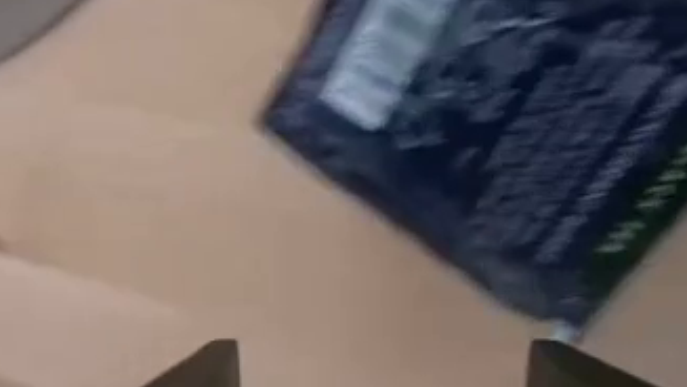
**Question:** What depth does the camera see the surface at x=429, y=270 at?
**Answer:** about 0.142 m

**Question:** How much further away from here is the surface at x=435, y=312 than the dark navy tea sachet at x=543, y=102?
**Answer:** about 0.020 m

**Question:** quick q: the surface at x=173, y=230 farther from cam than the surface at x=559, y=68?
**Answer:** yes

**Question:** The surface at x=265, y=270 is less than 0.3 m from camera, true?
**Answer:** yes

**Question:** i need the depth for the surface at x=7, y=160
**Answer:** about 0.177 m

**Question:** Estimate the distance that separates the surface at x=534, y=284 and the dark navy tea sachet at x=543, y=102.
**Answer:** about 0.035 m

